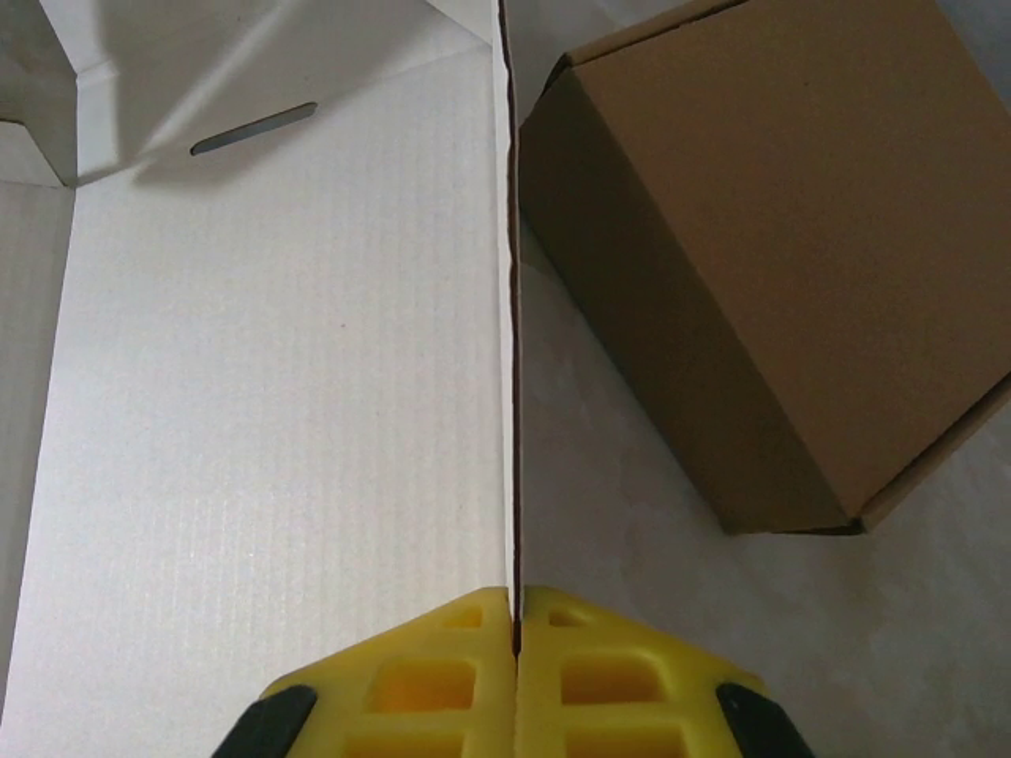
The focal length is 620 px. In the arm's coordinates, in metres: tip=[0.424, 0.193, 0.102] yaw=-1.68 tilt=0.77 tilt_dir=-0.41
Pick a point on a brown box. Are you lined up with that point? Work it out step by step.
Brown box: pixel (774, 269)
Spot straight below the gripper: (419, 593)
Gap right in the image ≈ 0.087 m
Gap up in the image ≈ 0.086 m
Image right, in the arm's axes = (cos(yaw), sin(yaw)) = (cos(-1.68), sin(-1.68)) = (-0.109, -0.994)
Image up, in the arm's axes = (-sin(yaw), cos(yaw)) = (0.994, -0.109)
Move = gap right × image right + gap up × image up = 0.087 × (-0.109, -0.994) + 0.086 × (0.994, -0.109) = (0.076, -0.096) m
New position = tip + move = (0.424, 0.193) + (0.076, -0.096) = (0.500, 0.097) m
Length of the move = √(0.076² + (-0.096)²) = 0.122 m
Lined up (within 0.02 m)? 0.122 ≥ 0.02, so no
